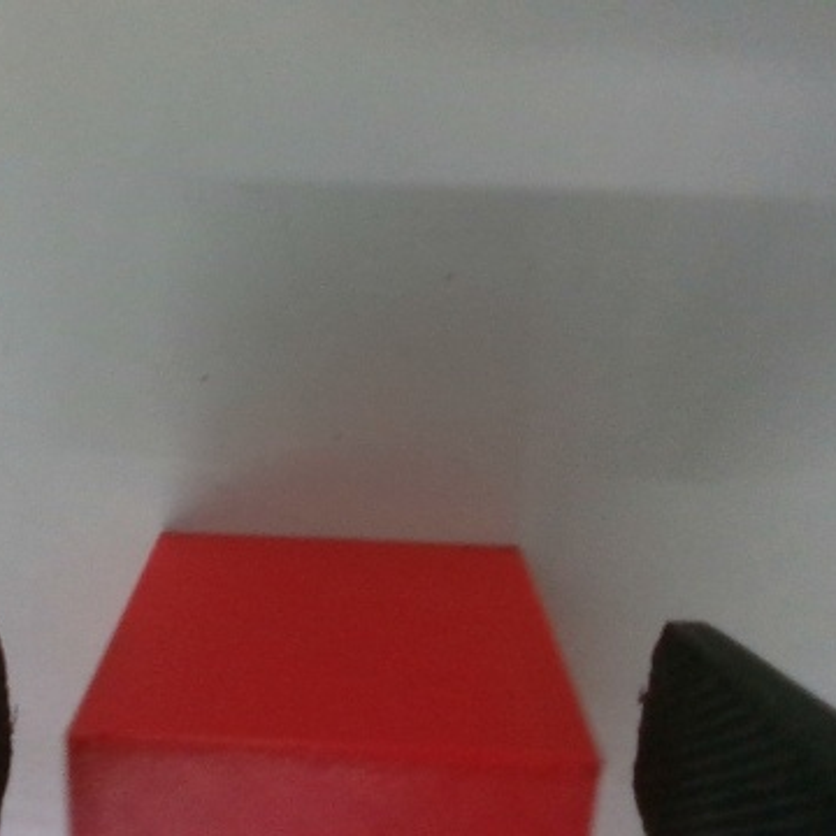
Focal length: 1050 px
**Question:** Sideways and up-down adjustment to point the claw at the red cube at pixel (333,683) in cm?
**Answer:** 0.1 centimetres right, then 0.1 centimetres up

